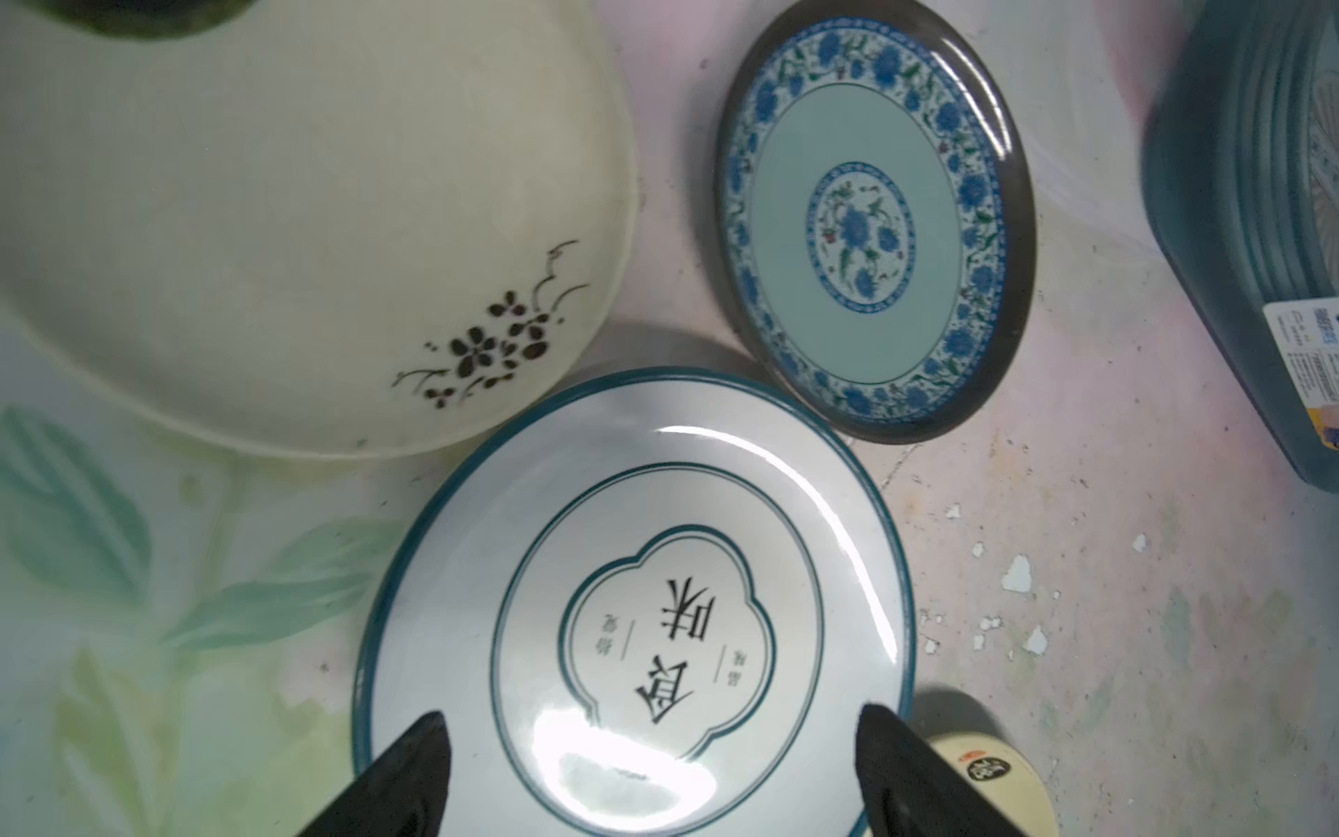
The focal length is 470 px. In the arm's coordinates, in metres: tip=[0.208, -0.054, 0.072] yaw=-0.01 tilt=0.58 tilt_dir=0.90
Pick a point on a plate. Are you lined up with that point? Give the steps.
Plate: at (644, 612)
Where the gripper would land: (584, 610)
Offset right in the image ≈ 0.020 m
Offset up in the image ≈ -0.003 m
Image right, in the arm's axes = (cos(yaw), sin(yaw)) = (cos(-0.01), sin(-0.01)) = (1.000, -0.010)
Image up, in the arm's axes = (-sin(yaw), cos(yaw)) = (0.010, 1.000)
Move = offset right × image right + offset up × image up = 0.020 × (1.000, -0.010) + (-0.003) × (0.010, 1.000) = (0.020, -0.003) m
Goal = tip + move = (0.208, -0.054) + (0.020, -0.003) = (0.228, -0.057) m
Distance to move = √(0.020² + (-0.003)²) = 0.02022 m
Lined up (within 0.02 m)? 0.02022 ≥ 0.02, so no
